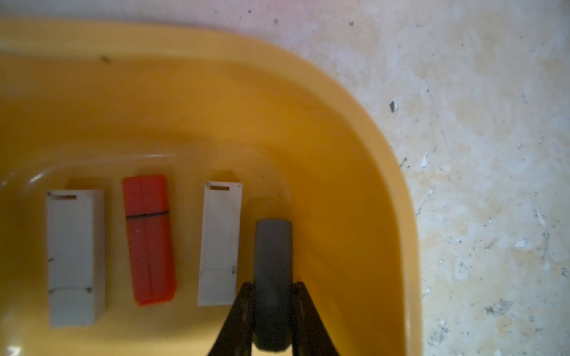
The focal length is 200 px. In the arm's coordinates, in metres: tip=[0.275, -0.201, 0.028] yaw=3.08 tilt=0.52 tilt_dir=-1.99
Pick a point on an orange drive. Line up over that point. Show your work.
Orange drive: pixel (149, 240)
Spot straight below the gripper: (277, 291)
Gap right in the picture ≈ -0.058 m
Gap up in the picture ≈ 0.024 m
Picture right, in the arm's axes = (cos(yaw), sin(yaw)) = (cos(3.08), sin(3.08)) = (-0.998, 0.062)
Picture up, in the arm's axes = (-sin(yaw), cos(yaw)) = (-0.062, -0.998)
Move = gap right × picture right + gap up × picture up = -0.058 × (-0.998, 0.062) + 0.024 × (-0.062, -0.998) = (0.056, -0.028) m
Goal = tip + move = (0.275, -0.201) + (0.056, -0.028) = (0.331, -0.229) m
Distance to move = √(0.056² + (-0.028)²) = 0.063 m
Lined up before moving (within 0.02 m)? 0.063 ≥ 0.02, so no
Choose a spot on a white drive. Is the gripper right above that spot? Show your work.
White drive: pixel (73, 256)
Spot straight below the gripper: (277, 291)
Gap right in the picture ≈ -0.087 m
Gap up in the picture ≈ 0.020 m
Picture right, in the arm's axes = (cos(yaw), sin(yaw)) = (cos(3.08), sin(3.08)) = (-0.998, 0.062)
Picture up, in the arm's axes = (-sin(yaw), cos(yaw)) = (-0.062, -0.998)
Move = gap right × picture right + gap up × picture up = -0.087 × (-0.998, 0.062) + 0.020 × (-0.062, -0.998) = (0.086, -0.025) m
Goal = tip + move = (0.275, -0.201) + (0.086, -0.025) = (0.361, -0.226) m
Distance to move = √(0.086² + (-0.025)²) = 0.090 m
Lined up (within 0.02 m)? 0.090 ≥ 0.02, so no
